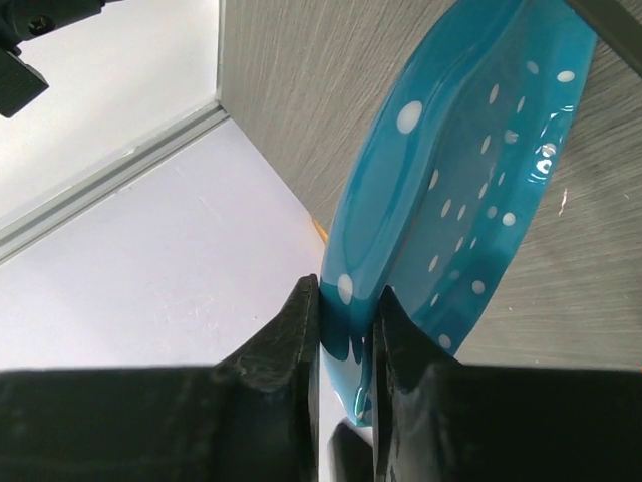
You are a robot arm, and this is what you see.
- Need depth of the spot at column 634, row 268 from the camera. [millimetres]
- It's about 256 mm away.
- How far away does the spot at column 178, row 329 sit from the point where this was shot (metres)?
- Roughly 0.680 m.
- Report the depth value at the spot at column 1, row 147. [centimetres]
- I'd say 47.6 cm.
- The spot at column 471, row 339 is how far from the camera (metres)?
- It's about 0.508 m away.
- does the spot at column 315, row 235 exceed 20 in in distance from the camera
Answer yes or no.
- Yes
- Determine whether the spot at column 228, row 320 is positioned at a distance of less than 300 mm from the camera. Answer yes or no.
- No
